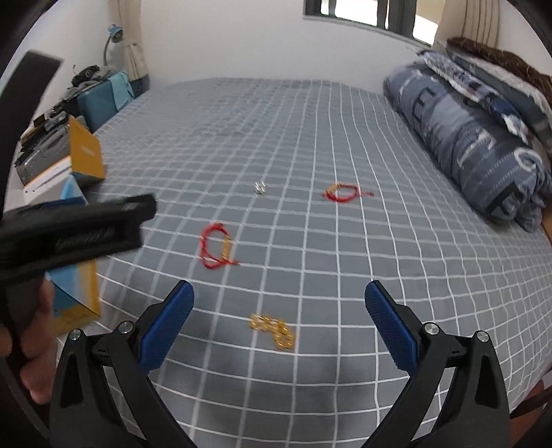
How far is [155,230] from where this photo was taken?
309 mm

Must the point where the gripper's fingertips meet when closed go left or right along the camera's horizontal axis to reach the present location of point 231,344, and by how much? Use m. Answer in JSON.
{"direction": "left", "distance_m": 0.058}

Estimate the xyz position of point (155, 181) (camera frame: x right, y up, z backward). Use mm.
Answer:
(-281, 97, -406)

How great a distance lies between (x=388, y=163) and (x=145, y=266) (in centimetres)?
60.3

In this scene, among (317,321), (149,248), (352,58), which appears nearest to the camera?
(317,321)

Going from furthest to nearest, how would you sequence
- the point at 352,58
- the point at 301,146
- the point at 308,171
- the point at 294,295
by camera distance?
the point at 352,58
the point at 301,146
the point at 308,171
the point at 294,295

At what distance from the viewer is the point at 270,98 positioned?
80.2cm

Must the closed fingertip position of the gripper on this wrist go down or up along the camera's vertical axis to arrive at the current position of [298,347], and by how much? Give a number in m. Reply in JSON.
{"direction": "down", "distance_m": 0.102}

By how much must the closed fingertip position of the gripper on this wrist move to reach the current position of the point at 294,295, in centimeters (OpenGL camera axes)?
(1.4, -5.2, -12.4)

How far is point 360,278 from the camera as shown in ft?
0.892

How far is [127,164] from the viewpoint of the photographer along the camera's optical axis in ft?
1.512

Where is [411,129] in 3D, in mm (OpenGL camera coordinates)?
(546, 400, -710)

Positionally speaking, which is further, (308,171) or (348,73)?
(348,73)

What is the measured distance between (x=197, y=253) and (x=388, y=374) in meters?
0.300

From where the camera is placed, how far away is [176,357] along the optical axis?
0.607 feet

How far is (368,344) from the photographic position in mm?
210

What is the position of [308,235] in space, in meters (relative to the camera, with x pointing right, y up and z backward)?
(0.040, -0.017, -0.320)

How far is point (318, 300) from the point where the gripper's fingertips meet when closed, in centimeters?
14.1

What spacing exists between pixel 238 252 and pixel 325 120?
621mm

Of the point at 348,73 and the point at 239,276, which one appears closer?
the point at 239,276

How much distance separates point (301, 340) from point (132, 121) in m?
1.040

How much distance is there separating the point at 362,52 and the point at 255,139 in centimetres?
81.4

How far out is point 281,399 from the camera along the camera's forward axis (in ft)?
0.547

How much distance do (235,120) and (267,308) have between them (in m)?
0.640

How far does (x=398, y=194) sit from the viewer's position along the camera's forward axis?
0.413 metres

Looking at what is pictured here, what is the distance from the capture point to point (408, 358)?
0.191 ft
